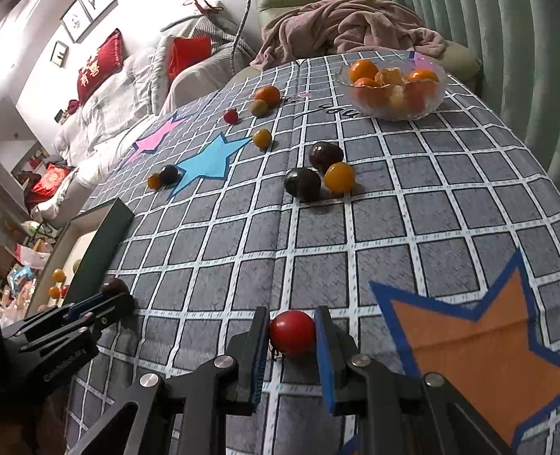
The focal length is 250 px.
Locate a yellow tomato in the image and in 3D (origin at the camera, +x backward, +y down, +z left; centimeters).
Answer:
(339,177), at (-17.4, -3.7, -4.2)

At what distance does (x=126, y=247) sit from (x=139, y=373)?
0.510 feet

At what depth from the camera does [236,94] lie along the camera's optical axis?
483 mm

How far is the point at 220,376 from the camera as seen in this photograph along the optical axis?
0.208ft

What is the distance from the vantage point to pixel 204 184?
0.265 meters

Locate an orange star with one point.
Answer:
(478, 348)

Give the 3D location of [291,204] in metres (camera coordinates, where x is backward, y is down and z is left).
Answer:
(-0.194, -0.018, -0.009)

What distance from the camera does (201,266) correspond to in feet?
0.612

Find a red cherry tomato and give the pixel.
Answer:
[292,332]

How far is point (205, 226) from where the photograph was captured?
0.711 feet

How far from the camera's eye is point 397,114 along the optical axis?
213 millimetres

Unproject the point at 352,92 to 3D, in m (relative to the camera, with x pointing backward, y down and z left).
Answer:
(-0.222, -0.141, -0.072)

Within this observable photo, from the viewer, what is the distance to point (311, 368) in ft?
0.366

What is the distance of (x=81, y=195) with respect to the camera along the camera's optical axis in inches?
58.72

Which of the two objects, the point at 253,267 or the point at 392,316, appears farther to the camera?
the point at 253,267

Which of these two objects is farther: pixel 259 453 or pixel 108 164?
pixel 108 164

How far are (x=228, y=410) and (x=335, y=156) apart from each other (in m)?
0.184

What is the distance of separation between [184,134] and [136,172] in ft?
0.381

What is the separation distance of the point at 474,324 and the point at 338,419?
8.5 cm

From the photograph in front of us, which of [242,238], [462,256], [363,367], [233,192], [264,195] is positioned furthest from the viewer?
[233,192]
